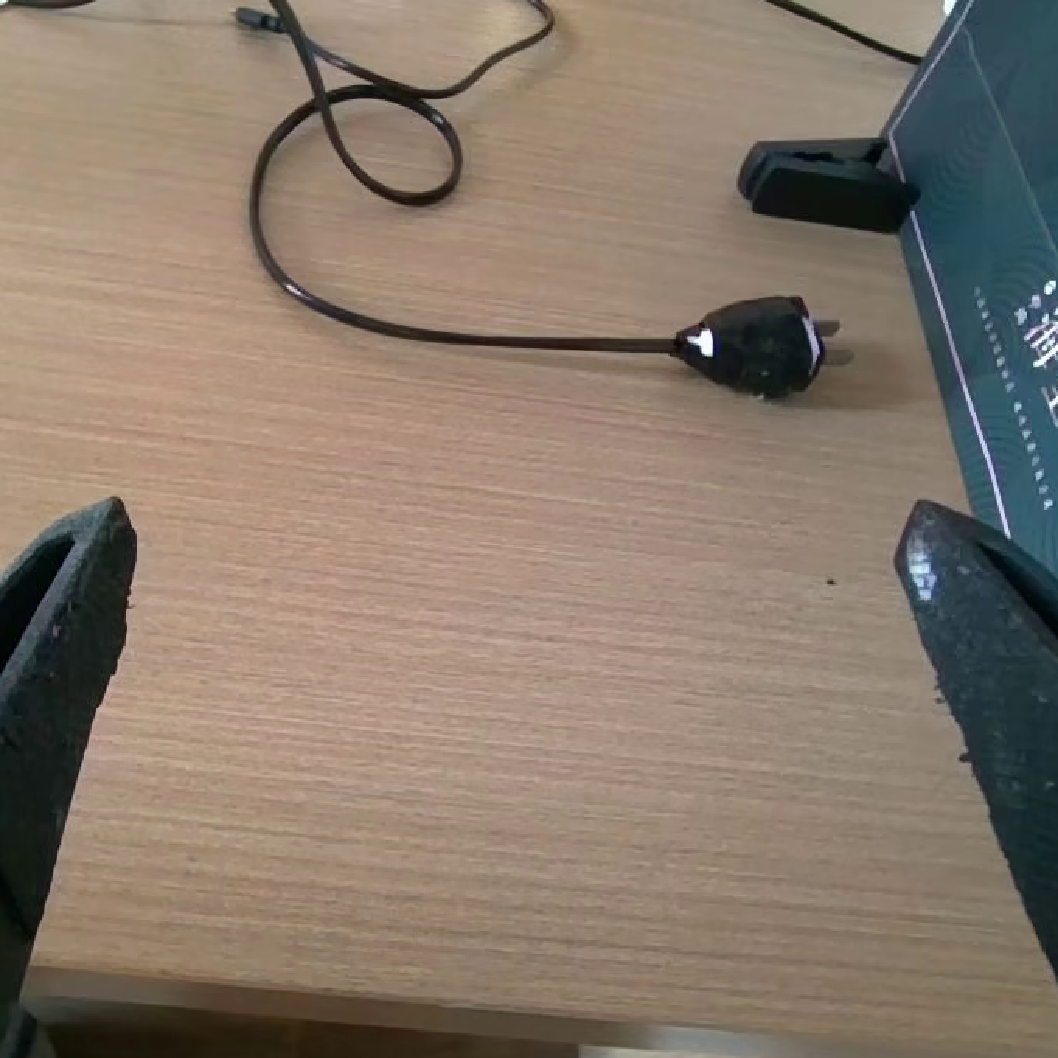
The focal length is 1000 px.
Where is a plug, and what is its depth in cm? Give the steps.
Pixel: (755, 347)
Opposite edges: (746, 301), (775, 396)
Span in pixels = √((775 - 746)² + (396 - 301)²) = 99 px
Actual span ≈ 3.5 cm
Distance = focal length · actual span / span in pixels = 1000 · 3.5 / 99 = 35.4 cm
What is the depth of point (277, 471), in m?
0.315
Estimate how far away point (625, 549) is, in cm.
32.1
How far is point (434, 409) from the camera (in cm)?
33.7
